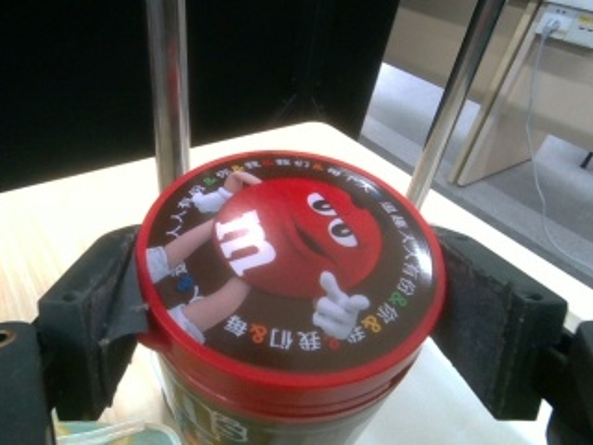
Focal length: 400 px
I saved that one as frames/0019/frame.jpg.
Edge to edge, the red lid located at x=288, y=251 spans 5.8 centimeters.
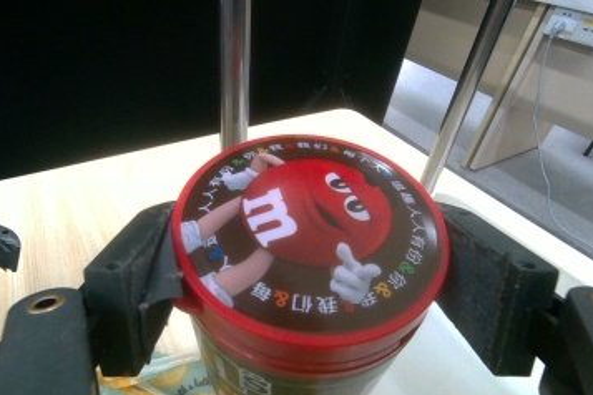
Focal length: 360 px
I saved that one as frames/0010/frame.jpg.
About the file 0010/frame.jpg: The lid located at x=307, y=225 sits 7.9 centimeters from the camera.
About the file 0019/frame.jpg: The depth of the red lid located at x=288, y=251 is 8.0 centimeters.
